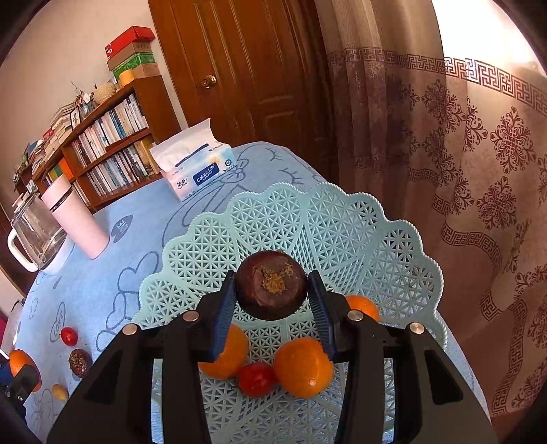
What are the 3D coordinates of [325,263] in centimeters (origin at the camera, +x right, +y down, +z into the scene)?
(4.9, 3.5, 18.2)

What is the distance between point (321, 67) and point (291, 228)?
102.4 cm

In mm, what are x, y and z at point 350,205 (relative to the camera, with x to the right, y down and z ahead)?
(67, -15, 168)

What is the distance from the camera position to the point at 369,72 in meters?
0.47

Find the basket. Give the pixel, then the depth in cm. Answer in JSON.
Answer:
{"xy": [342, 225], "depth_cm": 17.7}

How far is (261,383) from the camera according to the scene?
105 millimetres

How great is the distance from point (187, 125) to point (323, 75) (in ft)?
2.58

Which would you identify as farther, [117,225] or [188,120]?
[188,120]

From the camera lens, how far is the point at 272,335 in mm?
149

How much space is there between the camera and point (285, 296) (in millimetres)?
105

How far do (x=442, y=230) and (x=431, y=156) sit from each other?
0.29 m

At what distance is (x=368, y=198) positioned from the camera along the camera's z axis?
0.507 feet

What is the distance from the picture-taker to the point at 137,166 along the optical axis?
40.03 inches

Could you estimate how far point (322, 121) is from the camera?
3.291 ft

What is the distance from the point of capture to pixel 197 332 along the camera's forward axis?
0.07 m

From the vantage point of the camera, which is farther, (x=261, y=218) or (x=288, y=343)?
(x=261, y=218)

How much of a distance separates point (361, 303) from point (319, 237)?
8.1 cm

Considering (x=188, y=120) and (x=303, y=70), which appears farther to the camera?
(x=188, y=120)

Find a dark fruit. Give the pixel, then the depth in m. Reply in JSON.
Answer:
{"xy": [271, 290], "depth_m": 0.106}
